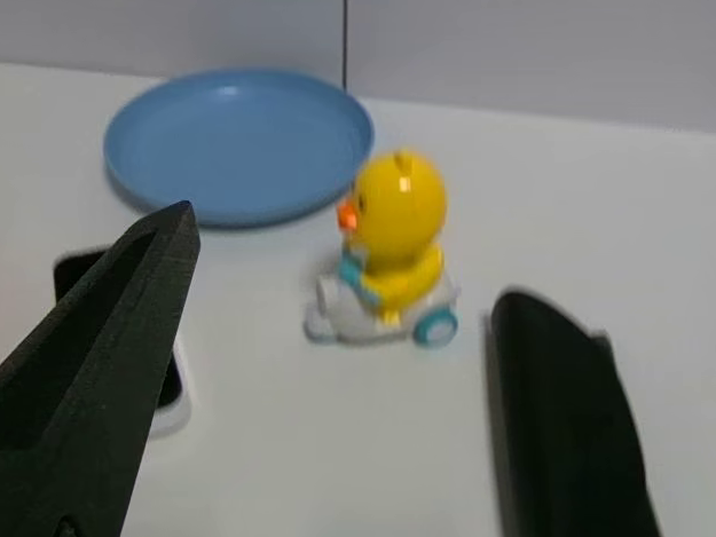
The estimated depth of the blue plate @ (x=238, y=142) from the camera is 60 centimetres.
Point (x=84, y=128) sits 62 centimetres from the camera.
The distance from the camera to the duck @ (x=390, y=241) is 38 centimetres.
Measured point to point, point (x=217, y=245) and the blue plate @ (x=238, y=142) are 12 centimetres apart.
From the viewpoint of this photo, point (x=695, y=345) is 45 centimetres away.
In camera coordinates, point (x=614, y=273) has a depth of 50 centimetres.
